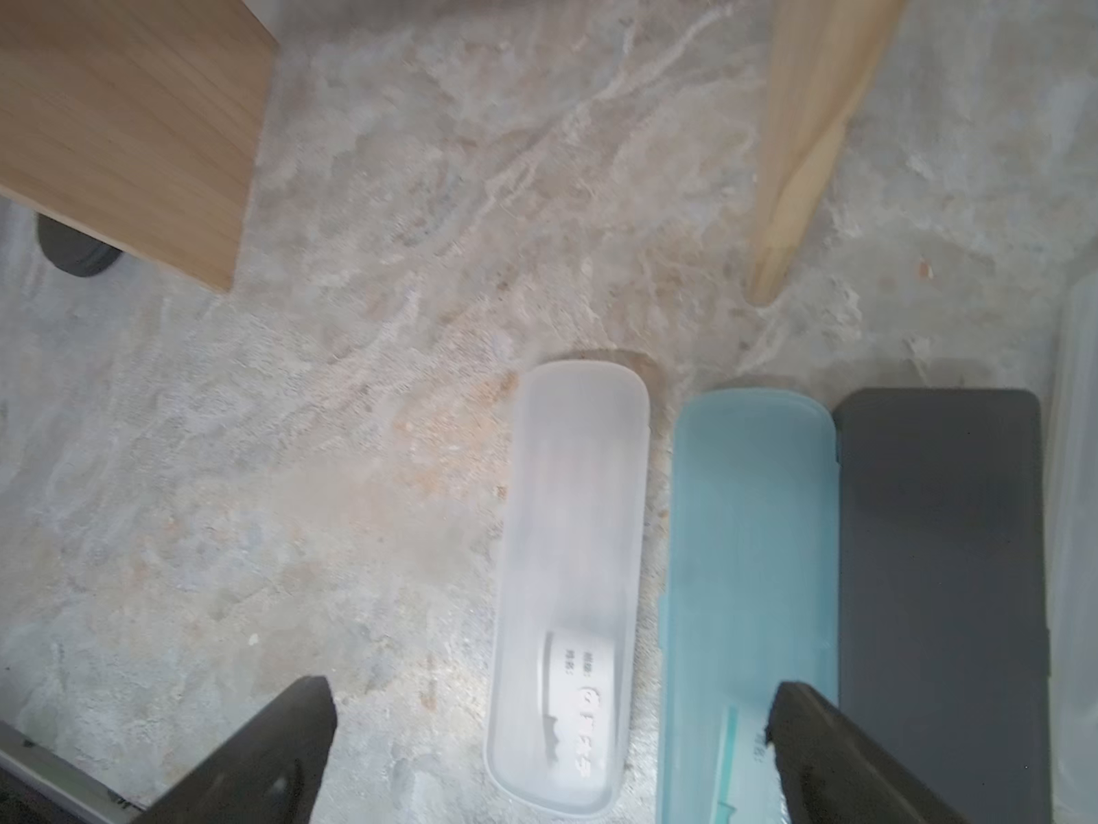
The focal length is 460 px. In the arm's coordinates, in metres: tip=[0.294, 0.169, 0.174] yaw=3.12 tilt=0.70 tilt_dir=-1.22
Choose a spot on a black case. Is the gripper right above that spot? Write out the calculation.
Black case: at (941, 544)
Going straight down, the gripper lands at: (639, 593)
Gap right in the picture ~ 0.129 m
Gap up in the picture ~ 0.027 m
Picture right, in the arm's axes = (cos(yaw), sin(yaw)) = (cos(3.12), sin(3.12)) = (-1.000, 0.022)
Picture up, in the arm's axes = (-sin(yaw), cos(yaw)) = (-0.022, -1.000)
Move = gap right * picture right + gap up * picture up = 0.129 * (-1.000, 0.022) + 0.027 * (-0.022, -1.000) = (-0.130, -0.024) m
Goal = tip + move = (0.294, 0.169) + (-0.130, -0.024) = (0.164, 0.145) m
Distance to move = sqrt((-0.130)**2 + (-0.024)**2) = 0.132 m
Lined up (within 0.02 m)? 0.132 >= 0.02, so no
